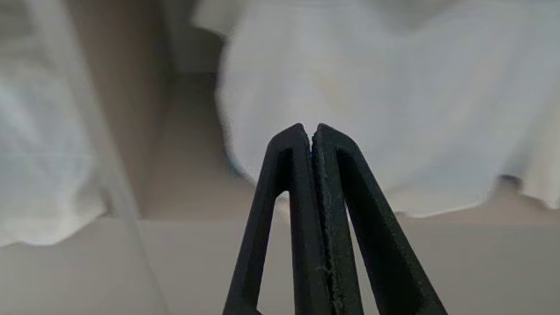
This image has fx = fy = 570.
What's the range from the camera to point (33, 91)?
~809 mm
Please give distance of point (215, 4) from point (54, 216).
~397 mm
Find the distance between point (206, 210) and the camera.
~854 mm
